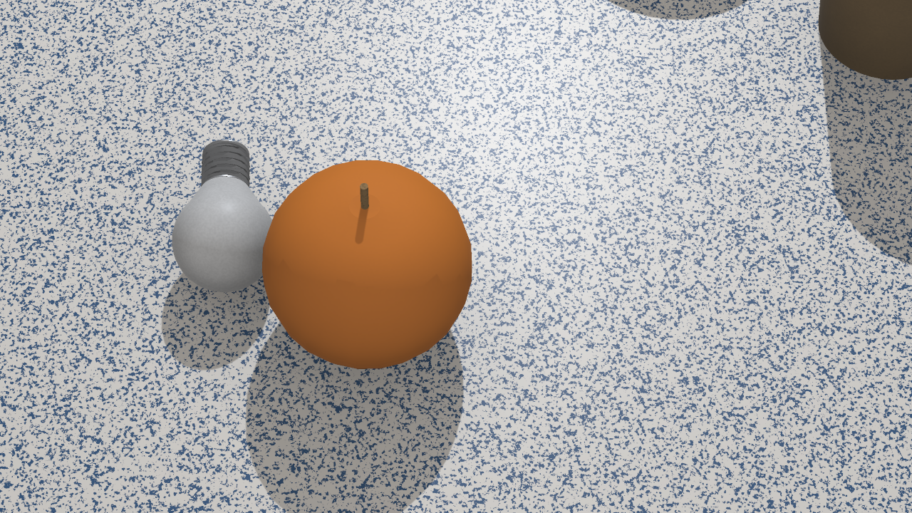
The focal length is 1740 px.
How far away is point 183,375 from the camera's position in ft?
1.90

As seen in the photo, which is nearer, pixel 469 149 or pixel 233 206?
pixel 233 206

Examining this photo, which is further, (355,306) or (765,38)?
(765,38)

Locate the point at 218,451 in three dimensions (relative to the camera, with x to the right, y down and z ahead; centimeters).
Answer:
(-7.7, 6.3, 56.2)

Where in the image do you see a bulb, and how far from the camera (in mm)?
(222,223), 573 mm

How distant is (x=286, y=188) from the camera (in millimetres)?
625

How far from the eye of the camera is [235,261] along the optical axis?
22.61 inches

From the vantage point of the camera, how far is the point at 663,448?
565 mm

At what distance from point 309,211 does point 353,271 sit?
26 mm

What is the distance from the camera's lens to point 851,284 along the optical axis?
1.982ft

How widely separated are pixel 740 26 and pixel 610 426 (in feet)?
0.62

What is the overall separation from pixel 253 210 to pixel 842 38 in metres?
0.23

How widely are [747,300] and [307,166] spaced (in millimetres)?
164

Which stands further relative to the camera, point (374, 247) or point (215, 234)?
point (215, 234)

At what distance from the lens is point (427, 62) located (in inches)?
26.02

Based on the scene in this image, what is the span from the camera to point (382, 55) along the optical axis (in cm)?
66.2

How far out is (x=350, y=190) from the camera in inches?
21.50

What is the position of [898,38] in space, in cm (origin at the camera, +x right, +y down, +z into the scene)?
(16.2, -8.0, 63.7)
